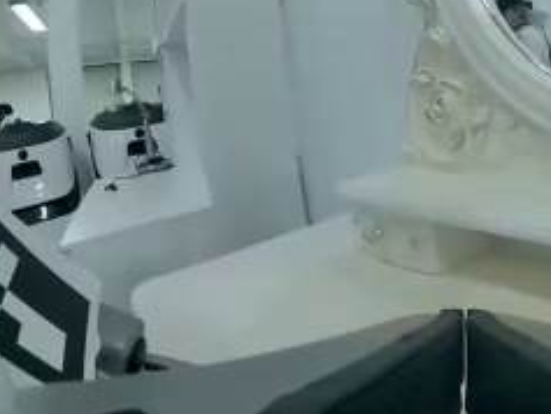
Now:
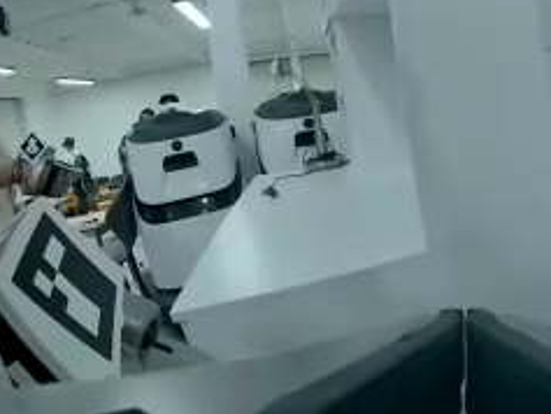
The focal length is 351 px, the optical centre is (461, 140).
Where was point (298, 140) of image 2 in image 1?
[130, 149]
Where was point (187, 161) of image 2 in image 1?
[31, 170]
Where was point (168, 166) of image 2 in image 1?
[15, 175]
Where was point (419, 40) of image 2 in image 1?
[228, 63]
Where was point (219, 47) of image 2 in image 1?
[57, 56]
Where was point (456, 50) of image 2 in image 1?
[257, 70]
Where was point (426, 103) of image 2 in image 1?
[233, 110]
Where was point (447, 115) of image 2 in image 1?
[250, 119]
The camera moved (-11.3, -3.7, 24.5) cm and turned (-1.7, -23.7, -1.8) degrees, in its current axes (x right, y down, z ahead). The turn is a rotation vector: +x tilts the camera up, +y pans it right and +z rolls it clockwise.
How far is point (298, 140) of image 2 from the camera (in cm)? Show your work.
In image 1: (130, 149)
Lens distortion: too large to triangulate
Estimated depth ≈ 162.7 cm
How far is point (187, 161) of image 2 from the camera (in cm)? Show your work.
In image 1: (31, 170)
Lens distortion: too large to triangulate
Estimated depth ≈ 151.1 cm
